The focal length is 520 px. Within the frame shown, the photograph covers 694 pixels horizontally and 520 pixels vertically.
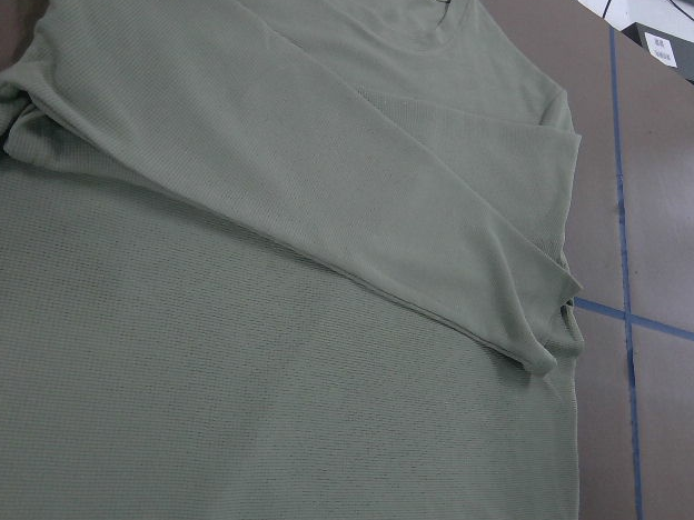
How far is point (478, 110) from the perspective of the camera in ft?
1.677

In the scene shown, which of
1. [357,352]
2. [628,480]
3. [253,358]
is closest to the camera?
[253,358]

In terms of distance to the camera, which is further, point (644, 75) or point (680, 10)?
point (680, 10)

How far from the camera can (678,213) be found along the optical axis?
68.0 centimetres

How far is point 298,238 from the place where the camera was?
14.53 inches

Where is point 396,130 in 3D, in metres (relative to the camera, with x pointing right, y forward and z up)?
(0.042, 0.445, 0.111)

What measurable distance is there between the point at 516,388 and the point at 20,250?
1.283 feet

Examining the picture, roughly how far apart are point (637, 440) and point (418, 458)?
29.0 cm

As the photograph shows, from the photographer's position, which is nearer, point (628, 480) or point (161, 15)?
point (161, 15)

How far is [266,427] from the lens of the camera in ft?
1.094

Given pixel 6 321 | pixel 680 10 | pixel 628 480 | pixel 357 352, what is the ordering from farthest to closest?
pixel 680 10 → pixel 628 480 → pixel 357 352 → pixel 6 321

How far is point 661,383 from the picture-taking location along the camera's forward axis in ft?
1.890

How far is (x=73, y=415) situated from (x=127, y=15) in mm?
257

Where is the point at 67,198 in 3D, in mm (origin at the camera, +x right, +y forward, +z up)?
(-164, 304, 36)

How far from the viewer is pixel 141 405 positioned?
0.979 ft

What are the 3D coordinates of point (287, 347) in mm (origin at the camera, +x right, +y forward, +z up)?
(-41, 353, -60)

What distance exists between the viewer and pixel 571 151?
563mm

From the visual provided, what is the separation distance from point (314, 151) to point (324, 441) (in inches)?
8.34

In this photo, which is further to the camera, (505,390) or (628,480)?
(628,480)

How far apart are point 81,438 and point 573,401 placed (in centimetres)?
41.5

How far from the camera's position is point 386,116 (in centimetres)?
44.4

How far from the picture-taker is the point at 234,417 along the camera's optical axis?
32.4 cm

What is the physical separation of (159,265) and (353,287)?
141 millimetres
